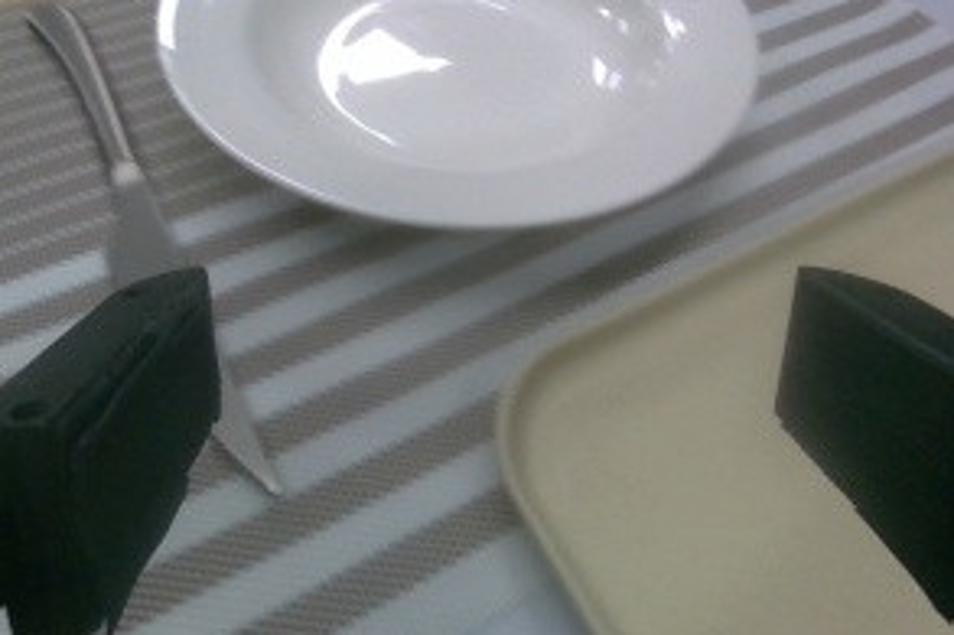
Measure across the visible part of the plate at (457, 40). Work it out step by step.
Real size ≈ 20.3 cm
Edges: (157, 47), (757, 47)
Apparent size = 757 - 157 = 600 px
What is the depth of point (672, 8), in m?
0.267
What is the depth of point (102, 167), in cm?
23.9
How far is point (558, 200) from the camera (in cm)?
20.2
